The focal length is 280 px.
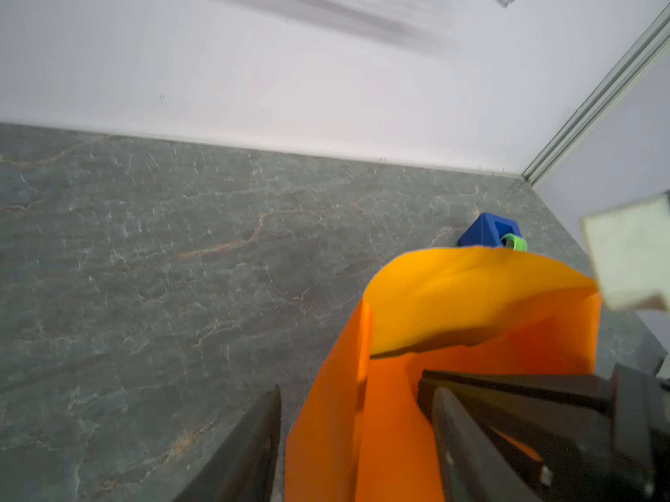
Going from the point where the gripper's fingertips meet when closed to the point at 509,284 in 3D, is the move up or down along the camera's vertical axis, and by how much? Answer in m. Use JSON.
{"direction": "up", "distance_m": 0.032}

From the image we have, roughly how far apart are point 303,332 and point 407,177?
0.346 meters

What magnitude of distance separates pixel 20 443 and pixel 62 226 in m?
0.186

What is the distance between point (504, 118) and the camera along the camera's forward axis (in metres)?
0.561

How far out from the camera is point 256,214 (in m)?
0.377

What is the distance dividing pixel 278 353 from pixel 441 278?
0.191m

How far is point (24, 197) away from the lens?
0.313 meters

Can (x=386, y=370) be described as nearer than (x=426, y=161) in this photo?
Yes

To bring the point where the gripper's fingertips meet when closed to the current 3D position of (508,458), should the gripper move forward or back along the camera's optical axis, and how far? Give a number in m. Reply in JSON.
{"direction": "forward", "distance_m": 0.034}

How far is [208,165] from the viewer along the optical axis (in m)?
0.407

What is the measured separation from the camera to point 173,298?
28.8 cm

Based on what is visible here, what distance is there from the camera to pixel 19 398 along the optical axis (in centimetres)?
22.0

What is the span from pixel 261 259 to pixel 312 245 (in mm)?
67

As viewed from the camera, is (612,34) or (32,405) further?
(612,34)

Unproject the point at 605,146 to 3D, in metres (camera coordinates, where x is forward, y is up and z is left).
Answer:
(0.553, 0.203, -0.560)

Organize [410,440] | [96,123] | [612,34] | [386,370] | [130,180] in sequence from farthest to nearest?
[612,34] > [96,123] > [130,180] > [386,370] > [410,440]

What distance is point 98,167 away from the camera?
14.11 inches

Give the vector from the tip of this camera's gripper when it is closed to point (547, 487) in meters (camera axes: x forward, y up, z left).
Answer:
(0.003, -0.029, -0.071)

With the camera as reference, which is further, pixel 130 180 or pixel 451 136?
pixel 451 136

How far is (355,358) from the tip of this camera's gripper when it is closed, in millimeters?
16

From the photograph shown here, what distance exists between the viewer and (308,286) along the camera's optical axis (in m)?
0.334

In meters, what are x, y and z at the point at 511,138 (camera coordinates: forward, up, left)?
(0.602, 0.233, -0.390)

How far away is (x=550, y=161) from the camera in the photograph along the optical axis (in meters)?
0.642

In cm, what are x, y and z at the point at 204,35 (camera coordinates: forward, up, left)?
(36.4, 25.4, 16.4)

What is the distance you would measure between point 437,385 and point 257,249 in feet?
0.848

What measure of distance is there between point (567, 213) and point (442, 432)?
0.730 meters

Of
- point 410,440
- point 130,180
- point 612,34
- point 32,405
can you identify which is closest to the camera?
point 410,440
